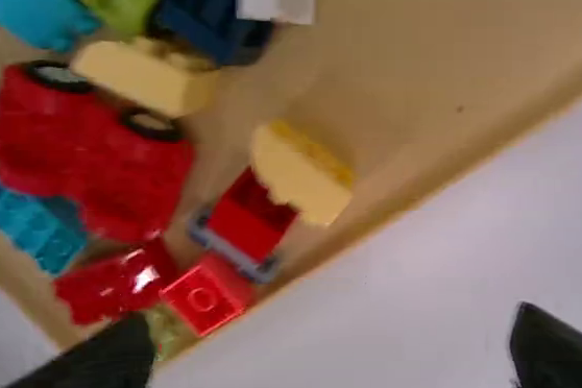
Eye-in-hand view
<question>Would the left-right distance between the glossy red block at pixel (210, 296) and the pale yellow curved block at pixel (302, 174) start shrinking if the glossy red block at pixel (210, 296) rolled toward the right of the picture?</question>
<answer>Yes</answer>
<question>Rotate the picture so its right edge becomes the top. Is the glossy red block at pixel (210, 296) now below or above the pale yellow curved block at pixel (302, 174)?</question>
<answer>Below</answer>
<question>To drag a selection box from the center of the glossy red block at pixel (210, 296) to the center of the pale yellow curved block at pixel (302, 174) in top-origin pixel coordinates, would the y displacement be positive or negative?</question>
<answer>Negative</answer>
